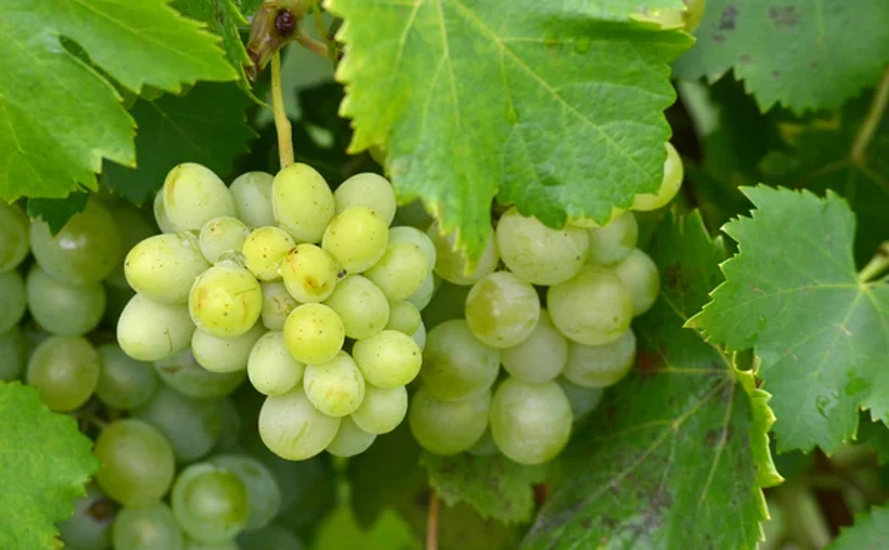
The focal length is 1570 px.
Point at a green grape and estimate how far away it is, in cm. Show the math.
Position in the image: (541, 249)
Endpoints: (497, 234), (584, 263)
Size in pixels = √((584 - 497)² + (263 - 234)²) = 92 px
Real size ≈ 2.2 cm
Depth = focal length × real size / size in pixels = 1570 × 2.2 / 92 = 37.5 cm
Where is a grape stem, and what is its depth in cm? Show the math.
Position in the image: (280, 114)
Endpoints: (274, 55), (286, 166)
Size in pixels = √((286 - 274)² + (166 - 55)²) = 112 px
Real size ≈ 2.5 cm
Depth = focal length × real size / size in pixels = 1570 × 2.5 / 112 = 35.0 cm
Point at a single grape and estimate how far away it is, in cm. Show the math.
Position in the image: (79, 246)
Endpoints: (34, 257), (119, 234)
Size in pixels = √((119 - 34)² + (257 - 234)²) = 88 px
Real size ≈ 2.1 cm
Depth = focal length × real size / size in pixels = 1570 × 2.1 / 88 = 37.5 cm
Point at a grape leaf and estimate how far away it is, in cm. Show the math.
Position in the image: (184, 137)
Endpoints: (107, 183), (248, 98)
Size in pixels = √((248 - 107)² + (183 - 98)²) = 165 px
Real size ≈ 4.1 cm
Depth = focal length × real size / size in pixels = 1570 × 4.1 / 165 = 39.0 cm
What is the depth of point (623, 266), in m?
0.390
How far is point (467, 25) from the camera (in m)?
0.341
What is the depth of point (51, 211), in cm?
37.0
